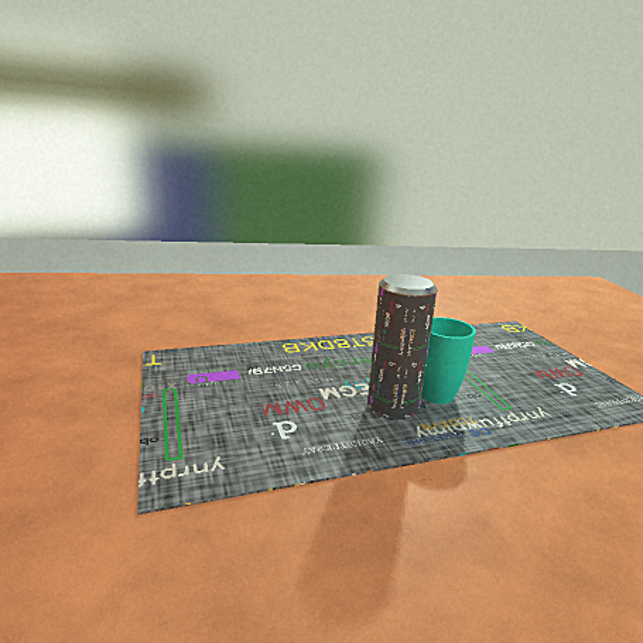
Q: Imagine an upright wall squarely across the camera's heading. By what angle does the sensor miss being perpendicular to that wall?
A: 68 degrees
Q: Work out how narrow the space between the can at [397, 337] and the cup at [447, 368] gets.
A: 0.5 cm
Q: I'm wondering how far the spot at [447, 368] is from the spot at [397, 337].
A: 7.7 cm
